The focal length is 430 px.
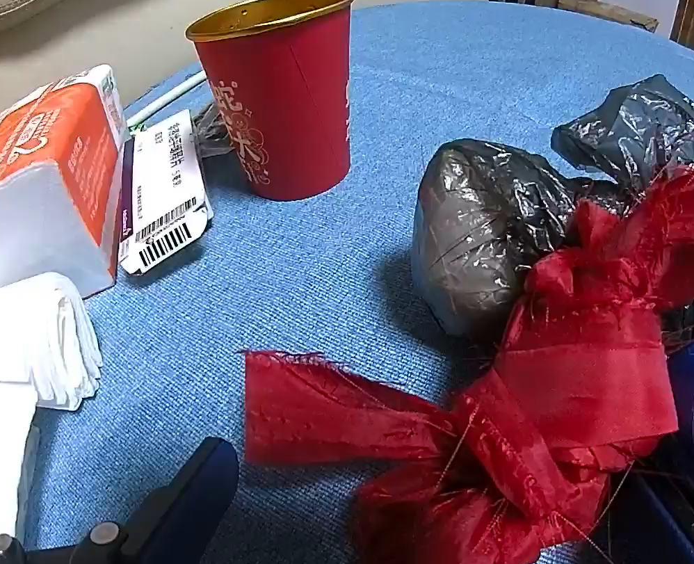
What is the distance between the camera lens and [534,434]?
0.07 meters

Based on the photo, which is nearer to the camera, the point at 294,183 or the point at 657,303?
the point at 657,303

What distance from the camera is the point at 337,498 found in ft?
0.31

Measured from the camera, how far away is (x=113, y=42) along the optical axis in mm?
354

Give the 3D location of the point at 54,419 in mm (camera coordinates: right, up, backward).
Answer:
(-101, -42, -114)

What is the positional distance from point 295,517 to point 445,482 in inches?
1.58

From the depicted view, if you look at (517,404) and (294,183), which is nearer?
(517,404)

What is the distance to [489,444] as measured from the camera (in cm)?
7.0

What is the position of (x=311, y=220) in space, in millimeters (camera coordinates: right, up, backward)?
(-13, 22, -152)

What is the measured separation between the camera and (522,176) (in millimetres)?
101

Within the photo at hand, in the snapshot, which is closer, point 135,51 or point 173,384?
point 173,384

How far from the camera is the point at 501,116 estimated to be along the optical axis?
0.19 metres

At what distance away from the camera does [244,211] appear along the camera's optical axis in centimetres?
16.3

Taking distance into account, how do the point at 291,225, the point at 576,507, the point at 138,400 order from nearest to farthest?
the point at 576,507 → the point at 138,400 → the point at 291,225

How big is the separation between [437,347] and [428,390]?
14mm

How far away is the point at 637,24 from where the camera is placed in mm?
1380

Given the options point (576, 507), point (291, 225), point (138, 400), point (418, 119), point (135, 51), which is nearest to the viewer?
point (576, 507)

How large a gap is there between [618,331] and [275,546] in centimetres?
9.1

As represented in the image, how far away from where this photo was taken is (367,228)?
14.6cm

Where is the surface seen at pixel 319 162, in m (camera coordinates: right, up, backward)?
(-0.011, 0.046, -0.160)

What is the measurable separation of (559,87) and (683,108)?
5.37 inches

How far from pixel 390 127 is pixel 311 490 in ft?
0.52
